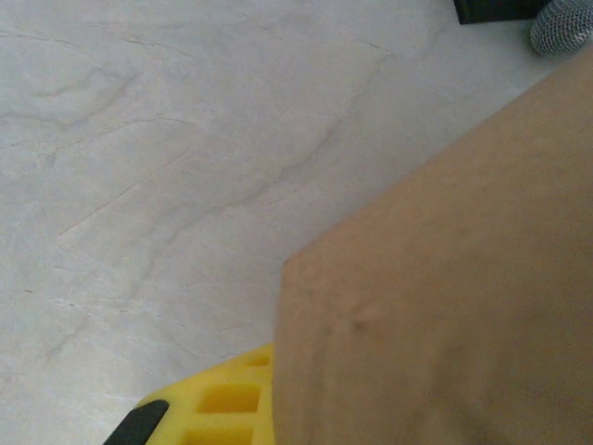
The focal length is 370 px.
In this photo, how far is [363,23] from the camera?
301 millimetres

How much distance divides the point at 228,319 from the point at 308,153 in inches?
5.26

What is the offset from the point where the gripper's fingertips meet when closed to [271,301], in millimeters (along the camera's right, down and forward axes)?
(-14, 19, 161)

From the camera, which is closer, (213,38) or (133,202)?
(133,202)

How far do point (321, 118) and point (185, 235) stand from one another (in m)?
0.135

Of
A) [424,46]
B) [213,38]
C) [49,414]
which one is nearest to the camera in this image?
[49,414]

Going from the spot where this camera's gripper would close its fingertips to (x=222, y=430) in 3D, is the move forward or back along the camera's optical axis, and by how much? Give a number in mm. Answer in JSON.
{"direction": "back", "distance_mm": 35}

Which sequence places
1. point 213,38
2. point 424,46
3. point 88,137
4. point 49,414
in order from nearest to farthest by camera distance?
point 49,414 < point 88,137 < point 213,38 < point 424,46

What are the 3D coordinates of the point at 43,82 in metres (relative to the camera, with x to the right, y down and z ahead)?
(-0.175, -0.100, 0.253)

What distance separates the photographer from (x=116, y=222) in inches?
9.69

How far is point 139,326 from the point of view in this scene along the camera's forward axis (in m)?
0.238

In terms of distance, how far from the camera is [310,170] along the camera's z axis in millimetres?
274

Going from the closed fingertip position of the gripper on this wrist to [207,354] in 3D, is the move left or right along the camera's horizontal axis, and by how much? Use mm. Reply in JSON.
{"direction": "left", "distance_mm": 57}

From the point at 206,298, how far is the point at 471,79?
0.281 metres

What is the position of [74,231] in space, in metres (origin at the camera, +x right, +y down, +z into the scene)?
(-0.145, 0.005, 0.241)

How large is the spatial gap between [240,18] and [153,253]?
0.194 metres

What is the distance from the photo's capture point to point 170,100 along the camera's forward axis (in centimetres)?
26.5

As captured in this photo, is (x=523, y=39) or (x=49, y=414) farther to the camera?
(x=523, y=39)

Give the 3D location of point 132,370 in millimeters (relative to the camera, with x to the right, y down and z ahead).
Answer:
(-102, 95, 234)

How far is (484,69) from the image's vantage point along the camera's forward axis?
0.312m

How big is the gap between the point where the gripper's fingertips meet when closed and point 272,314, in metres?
0.164

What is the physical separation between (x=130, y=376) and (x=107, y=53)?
22.8cm

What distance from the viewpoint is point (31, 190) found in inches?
9.49

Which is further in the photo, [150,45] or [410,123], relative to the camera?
[410,123]

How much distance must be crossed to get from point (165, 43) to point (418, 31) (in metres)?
0.209

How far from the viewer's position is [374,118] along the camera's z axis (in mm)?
289

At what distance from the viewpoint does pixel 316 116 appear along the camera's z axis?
0.923ft
